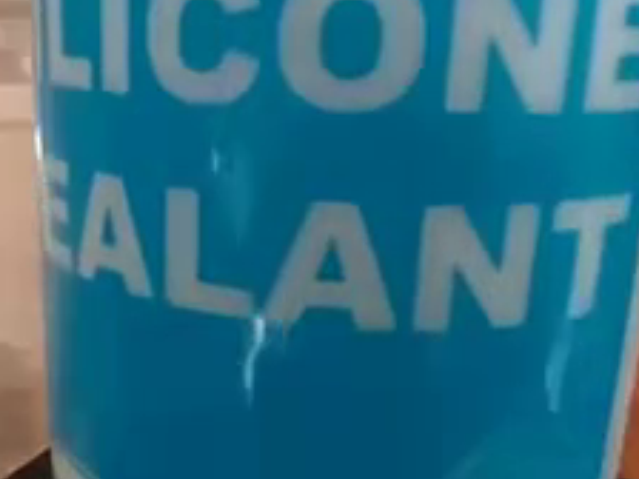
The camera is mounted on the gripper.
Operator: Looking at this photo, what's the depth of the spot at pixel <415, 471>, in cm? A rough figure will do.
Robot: Approximately 6 centimetres
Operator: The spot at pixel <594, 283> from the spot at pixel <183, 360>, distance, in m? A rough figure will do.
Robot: Approximately 0.03 metres
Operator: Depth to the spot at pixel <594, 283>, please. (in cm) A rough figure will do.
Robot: Approximately 7 centimetres
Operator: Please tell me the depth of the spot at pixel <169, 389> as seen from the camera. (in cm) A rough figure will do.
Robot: Approximately 6 centimetres
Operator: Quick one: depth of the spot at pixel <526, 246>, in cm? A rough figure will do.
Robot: Approximately 6 centimetres
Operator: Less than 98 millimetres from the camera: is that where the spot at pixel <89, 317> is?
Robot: Yep
